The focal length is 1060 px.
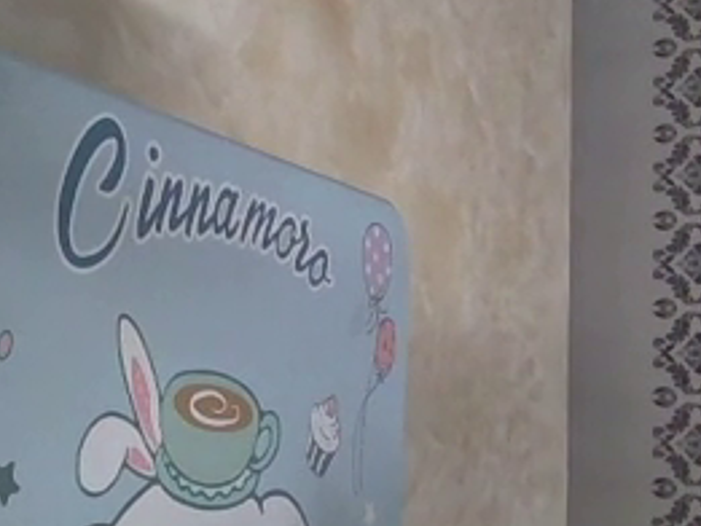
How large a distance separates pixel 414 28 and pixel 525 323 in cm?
19.9

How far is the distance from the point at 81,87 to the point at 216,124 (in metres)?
0.17

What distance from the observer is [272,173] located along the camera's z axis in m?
0.20

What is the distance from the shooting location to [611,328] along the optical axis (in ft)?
2.45

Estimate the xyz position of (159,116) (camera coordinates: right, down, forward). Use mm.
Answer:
(-30, -23, 164)

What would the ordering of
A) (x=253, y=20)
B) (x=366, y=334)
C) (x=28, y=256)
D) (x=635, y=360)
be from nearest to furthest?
(x=28, y=256) < (x=366, y=334) < (x=253, y=20) < (x=635, y=360)

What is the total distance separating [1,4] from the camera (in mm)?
238

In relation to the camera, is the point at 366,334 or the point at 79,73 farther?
the point at 79,73

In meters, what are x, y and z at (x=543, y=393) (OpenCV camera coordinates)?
(0.109, 0.075, 0.624)

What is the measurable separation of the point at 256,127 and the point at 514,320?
0.28 meters

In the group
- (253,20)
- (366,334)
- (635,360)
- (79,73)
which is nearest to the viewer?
(366,334)

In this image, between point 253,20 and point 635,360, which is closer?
point 253,20

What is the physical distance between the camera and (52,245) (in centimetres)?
14.1

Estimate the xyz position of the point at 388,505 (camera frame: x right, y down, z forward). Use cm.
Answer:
(0.8, 5.5, 24.0)

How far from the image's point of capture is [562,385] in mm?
659

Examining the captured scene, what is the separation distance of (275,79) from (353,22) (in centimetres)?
6.9

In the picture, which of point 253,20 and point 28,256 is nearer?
point 28,256

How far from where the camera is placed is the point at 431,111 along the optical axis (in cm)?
48.0

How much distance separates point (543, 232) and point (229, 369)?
1.546 feet

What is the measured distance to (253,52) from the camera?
34.1 centimetres

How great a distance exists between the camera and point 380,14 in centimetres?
43.2

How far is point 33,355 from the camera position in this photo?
0.14m

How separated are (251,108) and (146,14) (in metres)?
0.06
